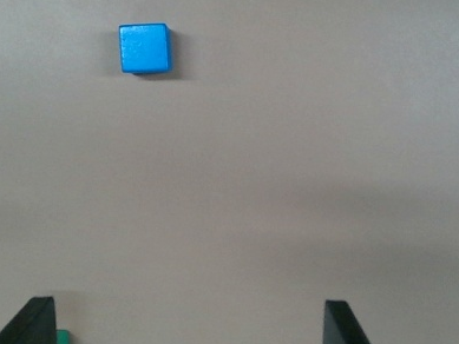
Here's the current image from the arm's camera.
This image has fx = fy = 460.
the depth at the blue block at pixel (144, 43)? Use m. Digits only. 0.482
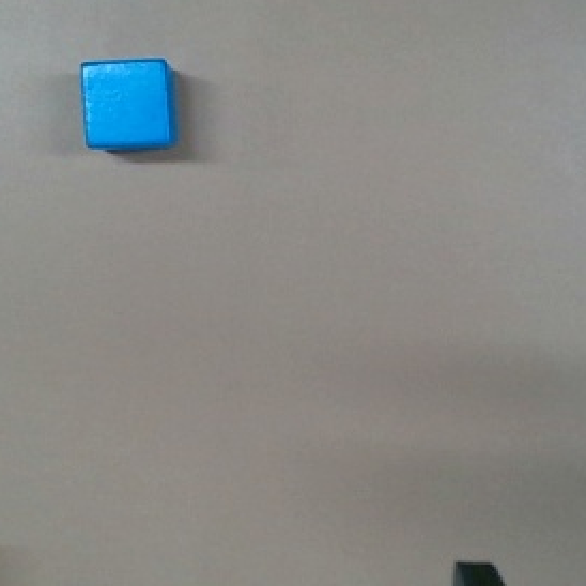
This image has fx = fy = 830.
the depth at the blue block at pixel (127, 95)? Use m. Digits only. 0.482
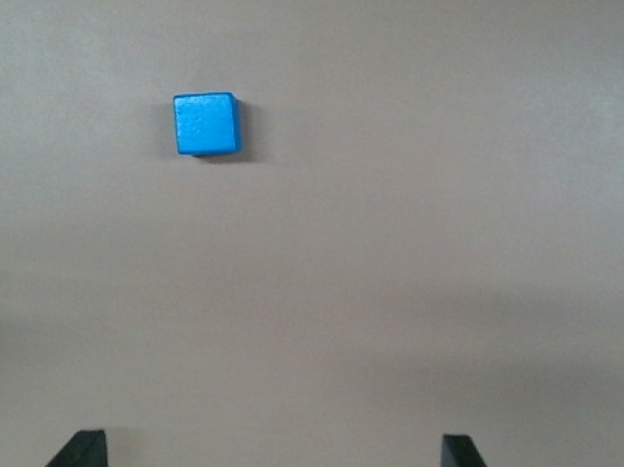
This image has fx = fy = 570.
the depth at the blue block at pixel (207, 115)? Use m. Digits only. 0.482
